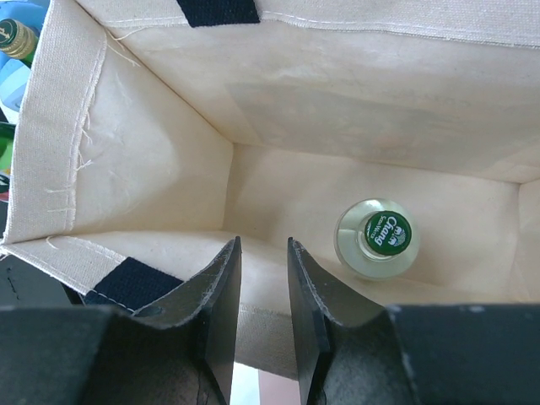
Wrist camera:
The real-world width of the green cap at column 386, row 231 is close to 27 mm.
